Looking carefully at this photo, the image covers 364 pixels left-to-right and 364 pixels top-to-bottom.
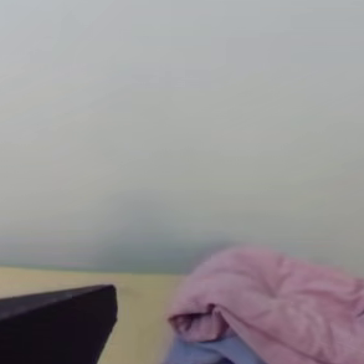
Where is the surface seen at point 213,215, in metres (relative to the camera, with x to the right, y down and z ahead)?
(0.045, 0.049, 0.627)

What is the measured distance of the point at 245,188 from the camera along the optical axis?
0.615 m

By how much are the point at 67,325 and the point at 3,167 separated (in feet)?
1.737

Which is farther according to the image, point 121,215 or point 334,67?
point 121,215

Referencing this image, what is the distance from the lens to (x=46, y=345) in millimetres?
76

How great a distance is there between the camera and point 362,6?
51.6 cm

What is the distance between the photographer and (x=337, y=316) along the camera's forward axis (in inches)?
13.79

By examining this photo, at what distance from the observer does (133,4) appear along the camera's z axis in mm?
492

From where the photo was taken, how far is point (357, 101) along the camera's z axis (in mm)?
575

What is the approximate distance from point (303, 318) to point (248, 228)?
310mm

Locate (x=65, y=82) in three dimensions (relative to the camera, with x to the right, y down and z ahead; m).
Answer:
(-0.152, -0.126, 0.524)

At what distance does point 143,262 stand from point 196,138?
21.0 centimetres

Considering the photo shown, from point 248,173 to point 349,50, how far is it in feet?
0.750

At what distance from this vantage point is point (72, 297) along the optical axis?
87 millimetres

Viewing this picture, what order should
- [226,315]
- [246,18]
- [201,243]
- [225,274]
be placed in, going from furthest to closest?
1. [201,243]
2. [246,18]
3. [225,274]
4. [226,315]

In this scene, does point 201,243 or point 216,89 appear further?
point 201,243

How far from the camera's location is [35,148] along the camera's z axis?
55.5cm
